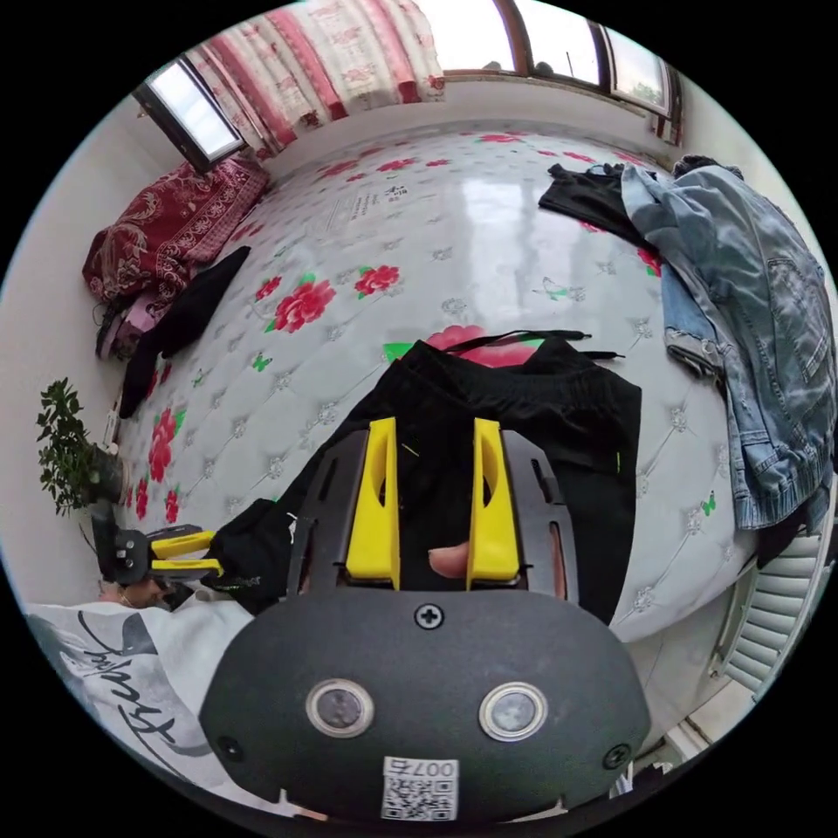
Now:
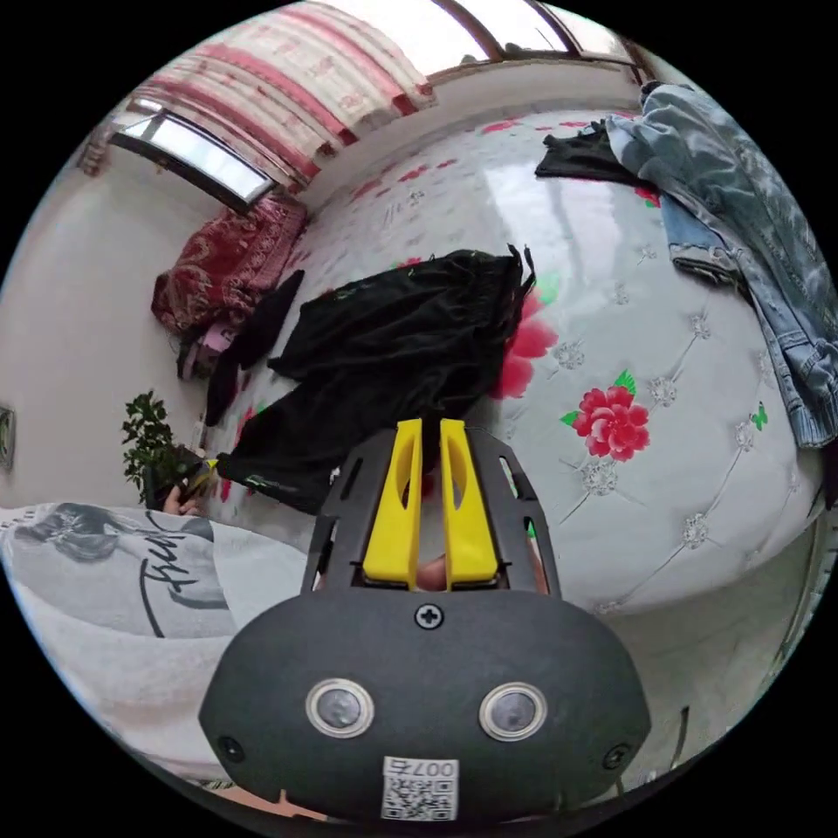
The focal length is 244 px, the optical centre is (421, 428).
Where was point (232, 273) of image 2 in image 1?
[172, 239]
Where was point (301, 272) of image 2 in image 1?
[247, 249]
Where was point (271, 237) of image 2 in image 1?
[223, 203]
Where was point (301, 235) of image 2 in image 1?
[256, 205]
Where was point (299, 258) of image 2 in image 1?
[248, 232]
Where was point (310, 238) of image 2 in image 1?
[264, 211]
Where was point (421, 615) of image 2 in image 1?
on the gripper
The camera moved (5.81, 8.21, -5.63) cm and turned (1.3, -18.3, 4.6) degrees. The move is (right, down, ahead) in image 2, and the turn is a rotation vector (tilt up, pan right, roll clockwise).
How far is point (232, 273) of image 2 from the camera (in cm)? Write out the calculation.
Same point in image 1: (172, 239)
Lens distortion: too large to triangulate
Depth by eye ~ 90.8 cm
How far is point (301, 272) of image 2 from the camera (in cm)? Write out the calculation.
Same point in image 1: (247, 249)
Lens distortion: too large to triangulate
Depth by eye ~ 84.2 cm
